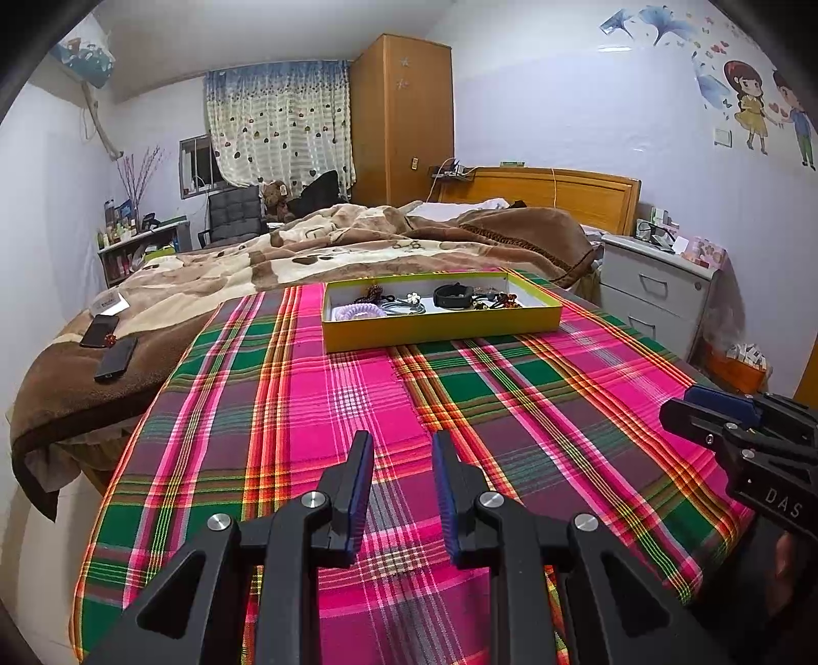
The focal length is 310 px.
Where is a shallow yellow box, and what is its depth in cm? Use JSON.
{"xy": [541, 312], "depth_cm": 34.0}
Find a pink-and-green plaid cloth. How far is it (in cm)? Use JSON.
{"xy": [558, 414], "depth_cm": 22.7}
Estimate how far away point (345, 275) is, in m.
0.779
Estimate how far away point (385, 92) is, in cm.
158.5
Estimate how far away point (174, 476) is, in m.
0.164
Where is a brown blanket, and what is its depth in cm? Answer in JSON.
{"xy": [347, 241], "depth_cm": 116.6}
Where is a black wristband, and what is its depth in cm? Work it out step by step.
Pixel: (447, 298)
Endpoints: (433, 296), (472, 296)
Size in the image = 472 - 433 = 39 px
Real size ≈ 5.2 cm
Distance = focal length * real size / size in the image = 310 * 5.2 / 39 = 41.3 cm
